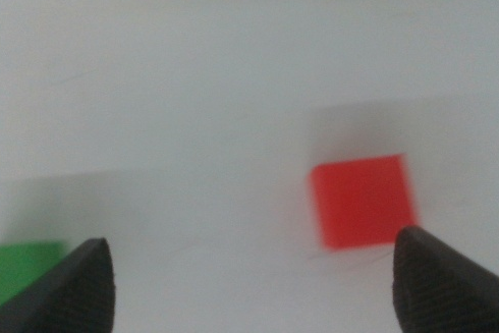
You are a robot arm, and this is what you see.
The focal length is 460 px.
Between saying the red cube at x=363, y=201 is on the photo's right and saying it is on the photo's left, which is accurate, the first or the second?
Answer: the first
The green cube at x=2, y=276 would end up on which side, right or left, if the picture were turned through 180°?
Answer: right
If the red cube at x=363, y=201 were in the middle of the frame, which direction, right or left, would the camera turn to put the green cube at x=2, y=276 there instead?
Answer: left
